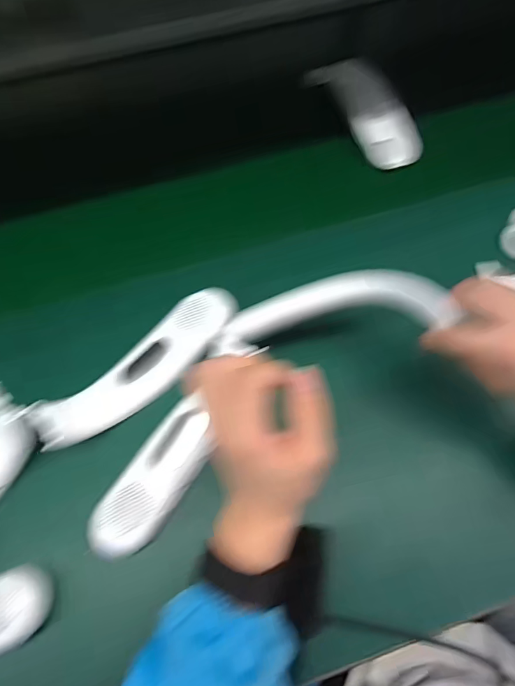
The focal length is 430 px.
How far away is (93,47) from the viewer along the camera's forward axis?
77.7 centimetres

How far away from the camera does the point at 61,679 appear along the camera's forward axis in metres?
0.599

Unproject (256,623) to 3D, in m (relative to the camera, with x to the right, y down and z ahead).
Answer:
(-0.001, 0.177, 0.270)

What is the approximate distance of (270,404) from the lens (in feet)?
0.857

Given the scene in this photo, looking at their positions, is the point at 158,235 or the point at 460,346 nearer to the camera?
the point at 460,346

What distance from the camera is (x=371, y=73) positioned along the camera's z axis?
21.78 inches

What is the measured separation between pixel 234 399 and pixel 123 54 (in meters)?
0.818

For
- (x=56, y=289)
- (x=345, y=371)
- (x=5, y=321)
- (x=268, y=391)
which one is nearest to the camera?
(x=268, y=391)

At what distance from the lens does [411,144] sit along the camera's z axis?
52.5 centimetres

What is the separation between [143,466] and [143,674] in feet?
0.474

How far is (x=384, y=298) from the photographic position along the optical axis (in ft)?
1.120

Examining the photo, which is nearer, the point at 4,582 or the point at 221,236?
the point at 4,582

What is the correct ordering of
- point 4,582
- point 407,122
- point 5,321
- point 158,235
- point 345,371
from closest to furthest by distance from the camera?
point 4,582, point 345,371, point 407,122, point 5,321, point 158,235

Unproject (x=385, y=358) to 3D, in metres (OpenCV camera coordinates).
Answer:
(0.140, 0.017, 0.469)

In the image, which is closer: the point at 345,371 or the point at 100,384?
the point at 100,384

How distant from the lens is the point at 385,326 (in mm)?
474

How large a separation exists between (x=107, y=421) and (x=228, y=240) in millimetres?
612

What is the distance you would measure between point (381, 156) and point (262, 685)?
21.19 inches

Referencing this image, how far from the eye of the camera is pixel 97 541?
0.346m

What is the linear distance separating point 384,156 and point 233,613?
51.0cm

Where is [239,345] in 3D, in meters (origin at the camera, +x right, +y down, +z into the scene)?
(-0.016, 0.002, 0.366)

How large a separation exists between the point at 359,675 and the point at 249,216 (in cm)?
76.3

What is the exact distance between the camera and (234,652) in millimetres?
255
